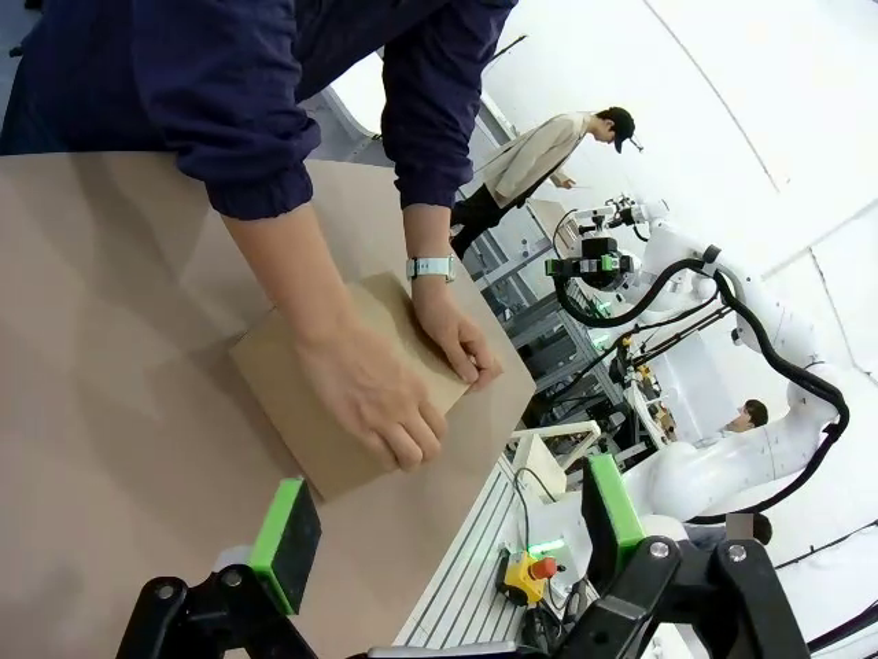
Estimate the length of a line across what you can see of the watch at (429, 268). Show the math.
Real span ≈ 6.1 cm
Edges: (406, 268), (453, 268)
Apparent span = 453 − 406 = 47 px
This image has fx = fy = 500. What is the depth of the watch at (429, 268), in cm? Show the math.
Distance from the camera = focal length × real span ÷ apparent span = 500 × 6.1 ÷ 47 = 64.9 cm
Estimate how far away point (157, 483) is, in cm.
33.5
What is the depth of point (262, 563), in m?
0.113
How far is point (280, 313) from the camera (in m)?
0.442
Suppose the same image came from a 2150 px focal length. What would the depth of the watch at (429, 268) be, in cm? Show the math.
Distance from the camera = focal length × real span ÷ apparent span = 2150 × 6.1 ÷ 47 = 279.0 cm
